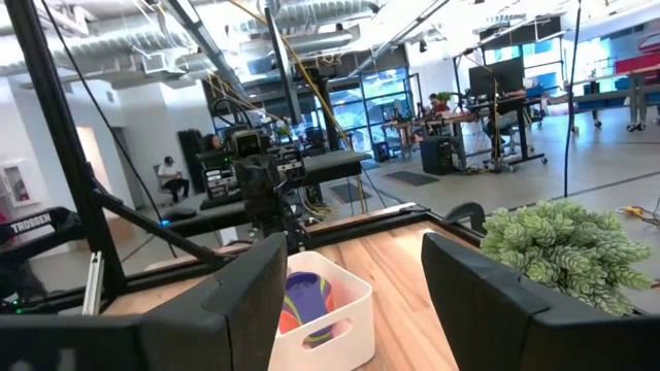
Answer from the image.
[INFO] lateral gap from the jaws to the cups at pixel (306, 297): 3.8 centimeters left
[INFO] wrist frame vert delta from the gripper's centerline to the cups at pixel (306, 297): 21.0 centimeters down
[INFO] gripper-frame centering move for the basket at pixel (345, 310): 0.7 centimeters right; 19.2 centimeters down
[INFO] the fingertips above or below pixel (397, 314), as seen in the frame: above
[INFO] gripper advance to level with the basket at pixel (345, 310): 19.1 centimeters
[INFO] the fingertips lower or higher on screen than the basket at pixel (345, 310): higher
